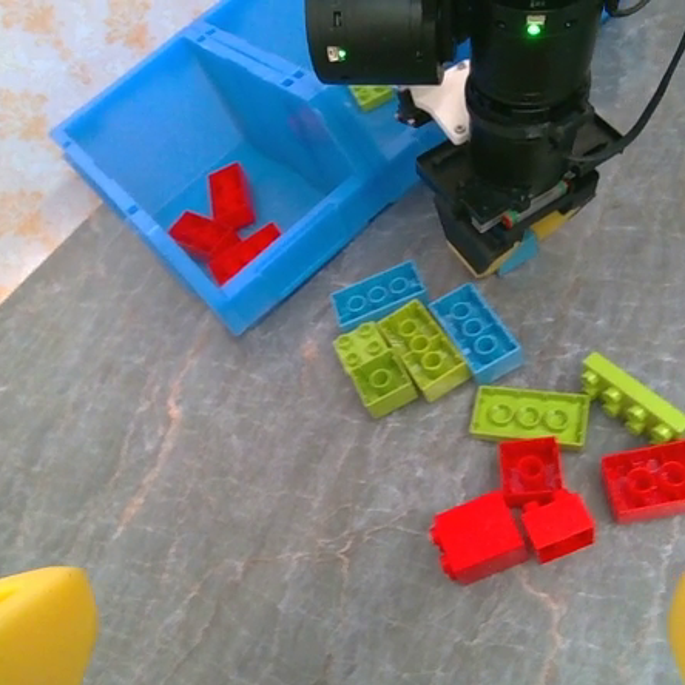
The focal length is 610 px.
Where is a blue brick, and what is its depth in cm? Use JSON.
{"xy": [491, 347], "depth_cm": 37.9}
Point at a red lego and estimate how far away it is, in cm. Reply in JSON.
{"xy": [662, 479], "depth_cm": 30.3}
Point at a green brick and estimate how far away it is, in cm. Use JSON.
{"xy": [624, 397], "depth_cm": 32.4}
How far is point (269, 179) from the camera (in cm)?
55.5
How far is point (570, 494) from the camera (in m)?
0.303
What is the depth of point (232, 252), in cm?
48.0
